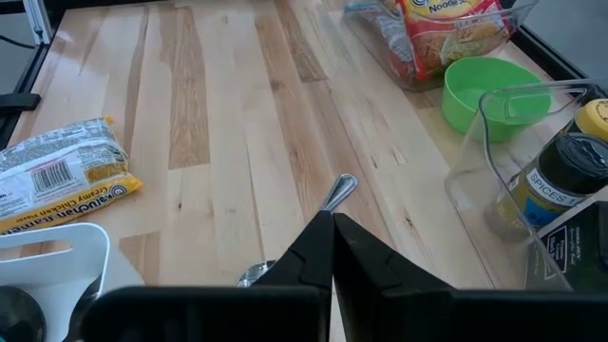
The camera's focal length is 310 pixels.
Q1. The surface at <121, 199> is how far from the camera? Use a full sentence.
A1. The surface at <121, 199> lies at roughly 12.5 inches from the camera.

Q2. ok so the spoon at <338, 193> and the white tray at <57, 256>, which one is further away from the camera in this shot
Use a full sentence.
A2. Of the spoon at <338, 193> and the white tray at <57, 256>, the more distant from the viewpoint is the spoon.

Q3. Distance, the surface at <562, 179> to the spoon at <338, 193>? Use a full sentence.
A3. distance from the surface at <562, 179> to the spoon at <338, 193> is roughly 7.3 inches

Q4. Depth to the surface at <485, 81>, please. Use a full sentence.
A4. The surface at <485, 81> appears at a camera distance of 16.3 inches.

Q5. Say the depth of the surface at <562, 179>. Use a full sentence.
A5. The surface at <562, 179> lies at roughly 8.9 inches from the camera.

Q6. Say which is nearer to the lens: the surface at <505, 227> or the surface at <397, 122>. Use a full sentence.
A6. From the camera's viewpoint, the closer of the surface at <505, 227> and the surface at <397, 122> is the surface at <505, 227>.

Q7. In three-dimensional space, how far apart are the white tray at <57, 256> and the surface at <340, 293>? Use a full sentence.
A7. From the white tray at <57, 256> to the surface at <340, 293> it is 9.8 inches.

